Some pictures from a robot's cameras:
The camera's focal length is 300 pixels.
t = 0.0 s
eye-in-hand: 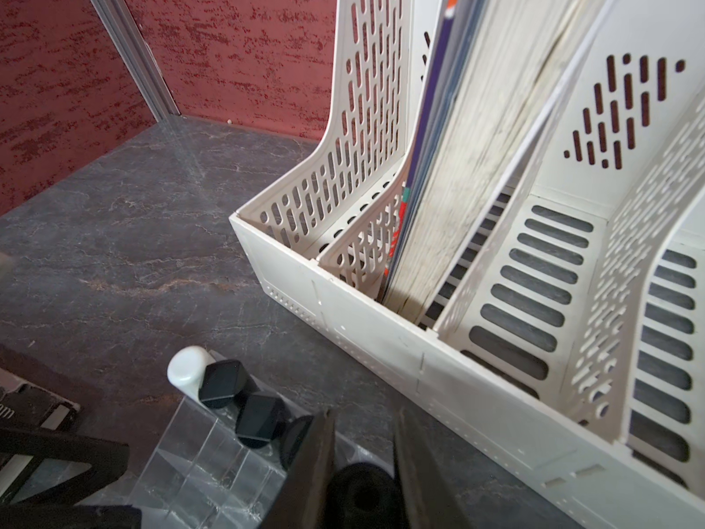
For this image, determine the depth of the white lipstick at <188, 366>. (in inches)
~5.5 inches.

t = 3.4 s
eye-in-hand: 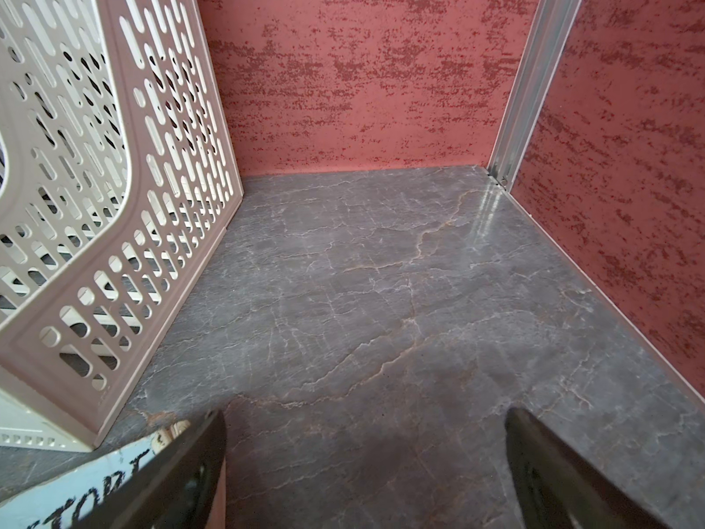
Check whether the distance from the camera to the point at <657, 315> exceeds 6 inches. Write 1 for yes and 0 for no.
1

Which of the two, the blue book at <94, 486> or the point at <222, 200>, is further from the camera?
The point at <222, 200>.

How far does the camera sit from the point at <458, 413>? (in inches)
~7.6 inches.

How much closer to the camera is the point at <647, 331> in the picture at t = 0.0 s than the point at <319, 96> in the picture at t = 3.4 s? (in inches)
6.4 inches.

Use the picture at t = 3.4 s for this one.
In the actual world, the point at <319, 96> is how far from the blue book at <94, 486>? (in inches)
~15.5 inches.

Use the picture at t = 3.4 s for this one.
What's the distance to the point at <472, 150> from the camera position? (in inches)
~18.2 inches.

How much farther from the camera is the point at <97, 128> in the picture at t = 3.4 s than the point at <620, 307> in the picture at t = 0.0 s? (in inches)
5.8 inches.

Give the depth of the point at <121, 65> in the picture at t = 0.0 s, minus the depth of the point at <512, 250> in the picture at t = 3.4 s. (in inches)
8.4 inches.

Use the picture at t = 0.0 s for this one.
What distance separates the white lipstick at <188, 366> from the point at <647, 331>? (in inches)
~12.4 inches.

